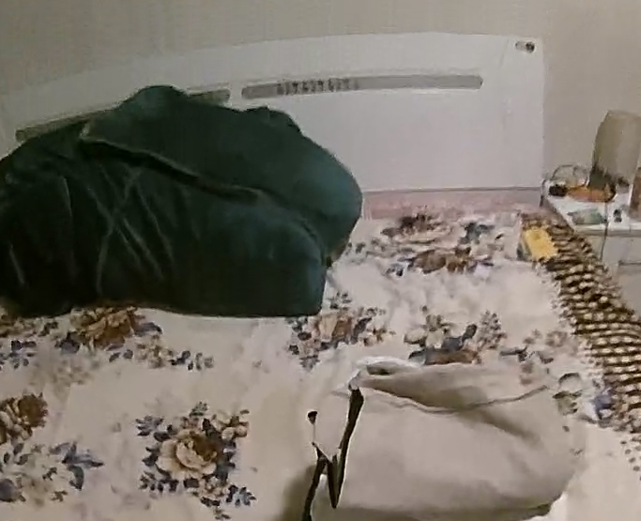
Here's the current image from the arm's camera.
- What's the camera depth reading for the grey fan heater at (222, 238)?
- I don't see any grey fan heater in this image.
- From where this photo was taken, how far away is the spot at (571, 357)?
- Estimated at 0.95 m.
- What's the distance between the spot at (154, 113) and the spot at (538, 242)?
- 0.98 m or so.
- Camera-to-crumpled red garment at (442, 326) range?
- I can't tell, because I don't see any crumpled red garment.
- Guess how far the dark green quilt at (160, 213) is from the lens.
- 1.15 m, roughly.
